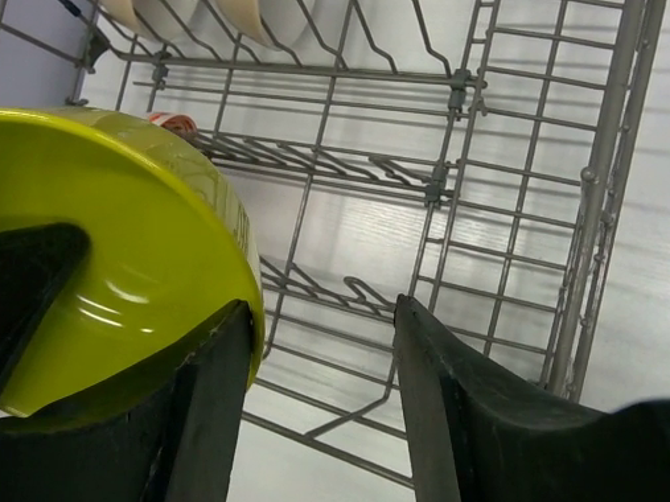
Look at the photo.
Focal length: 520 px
Estimate the distance between the camera and the point at x=238, y=69. Give it in centimetres. Answer: 47.7 cm
Estimate the distance between the camera and the point at x=530, y=124. Give it in centimetres. Answer: 38.0 cm
Estimate the distance between the camera and the point at x=229, y=378. Give it in centimetres. Answer: 11.8 cm
Estimate the distance between the camera and the point at x=597, y=398. Give it in centimetres. Answer: 36.3 cm
Estimate the distance between the camera and the point at x=136, y=482. Give it in centimetres. Answer: 6.7 cm
Estimate the distance between the camera and the point at x=493, y=354. Give it in centimetres. Answer: 38.4 cm
Please tell me the depth of the point at x=245, y=342 as seen from the camera. Give it in centimetres. Answer: 13.5 cm
How much distance lies between the point at x=530, y=124 and the point at x=136, y=482, point to point? Give it in centimetres. Answer: 37.7 cm
